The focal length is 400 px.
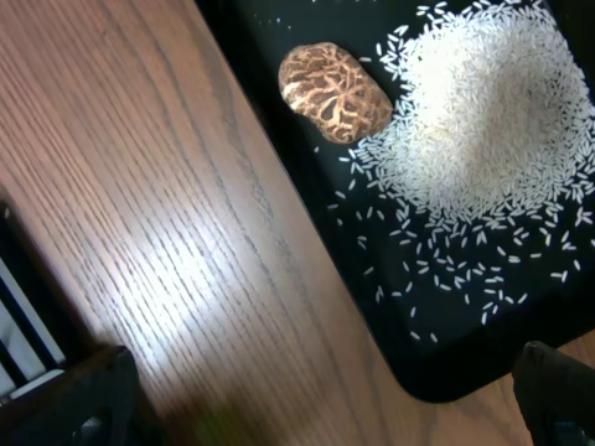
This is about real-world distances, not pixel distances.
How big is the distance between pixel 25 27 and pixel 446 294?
292mm

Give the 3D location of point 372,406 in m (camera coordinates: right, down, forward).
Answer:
(0.047, 0.116, 0.249)

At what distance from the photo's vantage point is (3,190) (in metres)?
0.25

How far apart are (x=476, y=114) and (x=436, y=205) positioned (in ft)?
0.18

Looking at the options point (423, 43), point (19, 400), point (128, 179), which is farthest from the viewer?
point (128, 179)

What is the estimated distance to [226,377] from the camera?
0.831ft

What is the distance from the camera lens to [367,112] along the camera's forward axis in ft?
0.69

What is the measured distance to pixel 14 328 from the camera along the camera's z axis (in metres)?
0.24

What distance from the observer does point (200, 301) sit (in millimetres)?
250

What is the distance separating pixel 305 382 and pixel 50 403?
0.653 ft

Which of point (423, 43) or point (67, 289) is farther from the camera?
point (67, 289)

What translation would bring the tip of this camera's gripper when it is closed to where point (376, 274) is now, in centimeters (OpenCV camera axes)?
(4.1, -0.3, 14.3)

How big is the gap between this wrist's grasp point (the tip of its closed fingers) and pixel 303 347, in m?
0.16

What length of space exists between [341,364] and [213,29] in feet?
0.69

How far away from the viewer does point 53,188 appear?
249 millimetres

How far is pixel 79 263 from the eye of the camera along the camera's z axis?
0.25m

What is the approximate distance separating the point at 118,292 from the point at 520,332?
243 millimetres

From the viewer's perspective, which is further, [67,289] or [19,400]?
[67,289]

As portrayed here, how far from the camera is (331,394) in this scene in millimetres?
250

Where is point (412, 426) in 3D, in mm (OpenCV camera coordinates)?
(73, 129, 249)

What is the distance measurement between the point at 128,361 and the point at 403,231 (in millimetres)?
174

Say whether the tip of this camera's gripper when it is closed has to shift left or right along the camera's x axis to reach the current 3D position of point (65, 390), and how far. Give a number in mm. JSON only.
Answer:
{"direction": "left", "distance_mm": 47}

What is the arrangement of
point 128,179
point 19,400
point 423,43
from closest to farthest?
point 19,400, point 423,43, point 128,179

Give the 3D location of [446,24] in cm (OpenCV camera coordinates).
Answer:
(8.5, -11.3, 22.2)

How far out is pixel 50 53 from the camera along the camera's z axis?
243 mm

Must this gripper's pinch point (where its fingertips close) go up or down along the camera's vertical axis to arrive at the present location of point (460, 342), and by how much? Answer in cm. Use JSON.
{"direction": "down", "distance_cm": 3.9}

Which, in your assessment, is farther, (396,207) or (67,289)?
(67,289)
